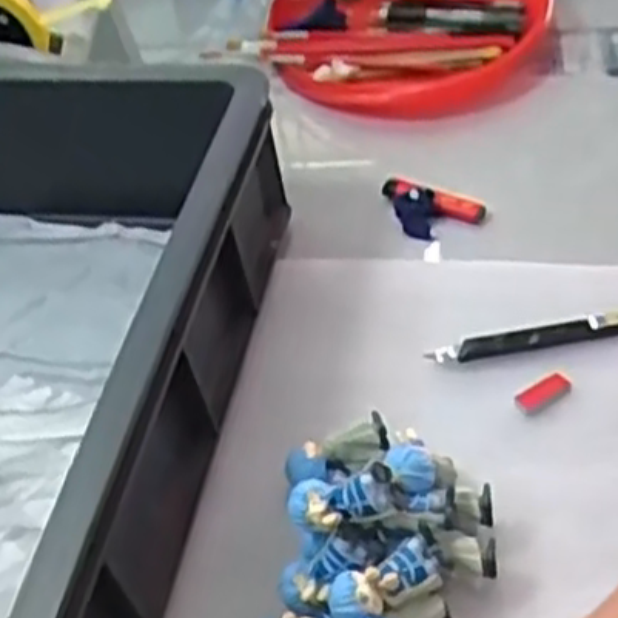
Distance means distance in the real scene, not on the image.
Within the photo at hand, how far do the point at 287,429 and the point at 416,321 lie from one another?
0.112 meters

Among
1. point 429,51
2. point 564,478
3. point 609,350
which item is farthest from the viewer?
point 429,51

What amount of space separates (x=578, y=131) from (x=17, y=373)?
1.477 ft

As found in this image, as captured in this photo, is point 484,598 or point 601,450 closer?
point 484,598

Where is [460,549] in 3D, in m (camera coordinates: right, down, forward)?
(0.078, 0.124, 0.512)

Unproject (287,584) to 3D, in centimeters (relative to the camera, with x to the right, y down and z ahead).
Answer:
(-1.1, 14.4, 52.0)

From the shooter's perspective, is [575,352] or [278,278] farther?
[278,278]

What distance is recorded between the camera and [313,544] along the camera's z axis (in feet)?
1.735

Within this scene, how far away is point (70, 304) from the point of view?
729 millimetres

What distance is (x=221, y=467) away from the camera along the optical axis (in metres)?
0.606

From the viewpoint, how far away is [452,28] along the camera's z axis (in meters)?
0.916

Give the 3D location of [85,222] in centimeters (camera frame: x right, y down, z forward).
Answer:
(-16.6, -6.3, 78.0)

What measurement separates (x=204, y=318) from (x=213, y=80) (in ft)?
0.563

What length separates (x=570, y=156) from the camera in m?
0.783

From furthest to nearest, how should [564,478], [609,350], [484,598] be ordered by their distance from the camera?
[609,350] > [564,478] > [484,598]

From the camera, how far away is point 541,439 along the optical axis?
594mm

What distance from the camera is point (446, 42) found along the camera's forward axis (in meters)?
0.896

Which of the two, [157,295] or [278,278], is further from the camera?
[278,278]

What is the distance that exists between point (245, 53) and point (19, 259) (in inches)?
11.48

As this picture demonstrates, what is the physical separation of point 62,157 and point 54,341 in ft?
0.529

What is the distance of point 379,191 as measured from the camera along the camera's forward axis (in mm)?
767

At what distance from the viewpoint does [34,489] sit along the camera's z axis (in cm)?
61.3

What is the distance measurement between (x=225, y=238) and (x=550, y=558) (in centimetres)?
27.3
